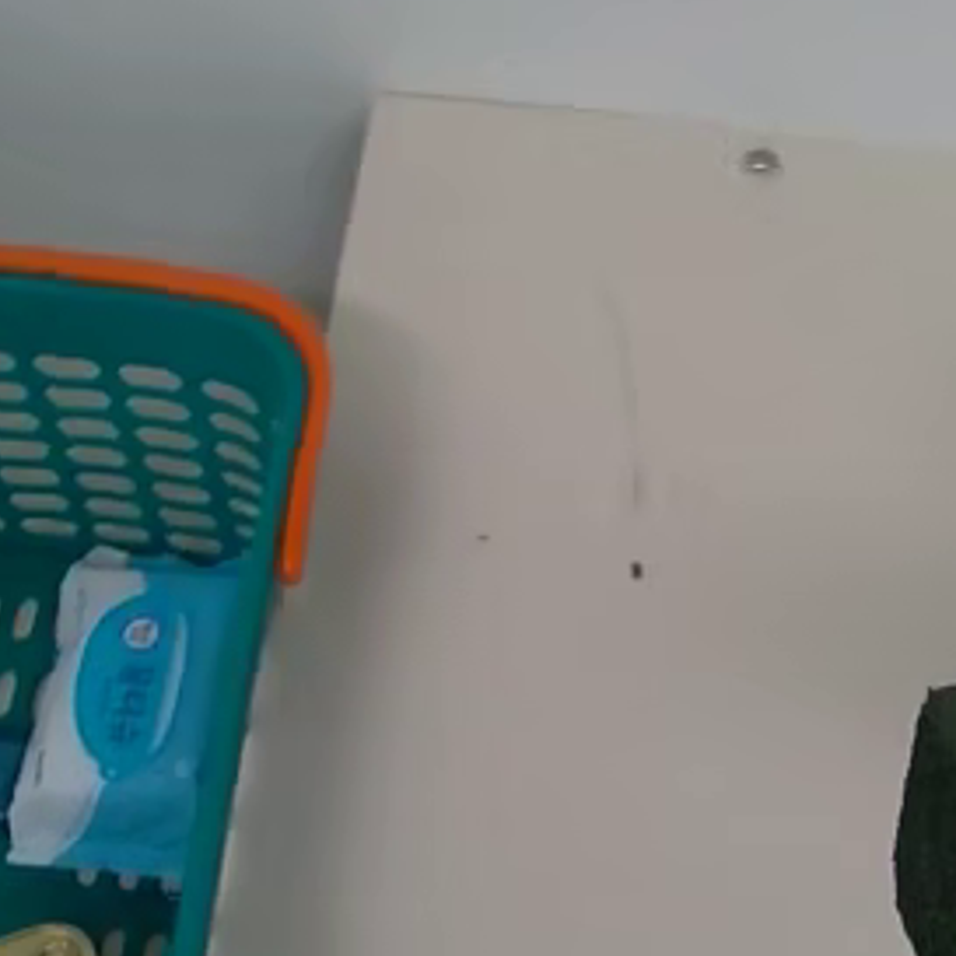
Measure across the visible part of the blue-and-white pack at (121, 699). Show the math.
True size ≈ 12.6 cm
Opposite edges: (92, 865), (145, 569)
Size in the image = √((145 − 92)² + (865 − 569)²) = 301 px
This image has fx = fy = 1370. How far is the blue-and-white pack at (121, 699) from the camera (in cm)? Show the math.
Depth = focal length × true size ÷ size in the image = 1370 × 12.6 ÷ 301 = 57.3 cm
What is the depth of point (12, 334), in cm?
52.0
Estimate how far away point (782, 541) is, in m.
0.504
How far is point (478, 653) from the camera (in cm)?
48.2
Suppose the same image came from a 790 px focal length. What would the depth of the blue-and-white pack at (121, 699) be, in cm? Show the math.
Depth = focal length × true size ÷ size in the image = 790 × 12.6 ÷ 301 = 33.1 cm
